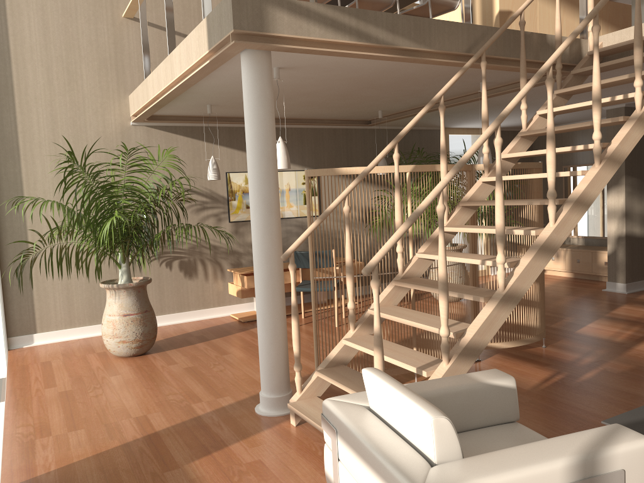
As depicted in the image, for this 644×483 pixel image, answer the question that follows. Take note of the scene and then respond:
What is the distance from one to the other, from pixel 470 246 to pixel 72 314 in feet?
14.4

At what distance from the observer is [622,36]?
464cm

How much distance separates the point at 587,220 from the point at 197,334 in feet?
20.6

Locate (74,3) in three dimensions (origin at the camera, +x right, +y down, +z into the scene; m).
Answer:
(-2.70, -2.59, 6.07)

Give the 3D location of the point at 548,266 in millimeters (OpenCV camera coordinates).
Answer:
(3583, 404, 8840)

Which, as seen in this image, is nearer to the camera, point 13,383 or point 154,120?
point 13,383

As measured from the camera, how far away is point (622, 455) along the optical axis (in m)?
1.84

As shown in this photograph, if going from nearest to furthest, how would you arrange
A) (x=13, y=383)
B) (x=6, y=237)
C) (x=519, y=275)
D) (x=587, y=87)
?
(x=519, y=275) < (x=587, y=87) < (x=13, y=383) < (x=6, y=237)

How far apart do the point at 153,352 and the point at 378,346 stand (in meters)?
3.44

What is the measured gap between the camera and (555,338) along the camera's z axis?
5.25 metres

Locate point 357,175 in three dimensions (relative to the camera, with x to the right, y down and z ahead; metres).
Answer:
(0.50, -0.94, 7.92)

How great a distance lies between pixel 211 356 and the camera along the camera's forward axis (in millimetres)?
5228

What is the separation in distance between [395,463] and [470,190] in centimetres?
280

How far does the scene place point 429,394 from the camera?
2.43 m

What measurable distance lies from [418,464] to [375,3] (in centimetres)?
428

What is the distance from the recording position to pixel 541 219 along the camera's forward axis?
4.87 meters

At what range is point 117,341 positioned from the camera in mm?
5210

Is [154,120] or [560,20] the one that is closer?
[560,20]

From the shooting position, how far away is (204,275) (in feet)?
22.7

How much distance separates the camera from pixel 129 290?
5.26 meters

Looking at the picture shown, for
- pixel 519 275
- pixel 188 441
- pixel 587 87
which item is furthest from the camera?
pixel 587 87

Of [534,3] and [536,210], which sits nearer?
[536,210]

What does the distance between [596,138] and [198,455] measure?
3.04 metres
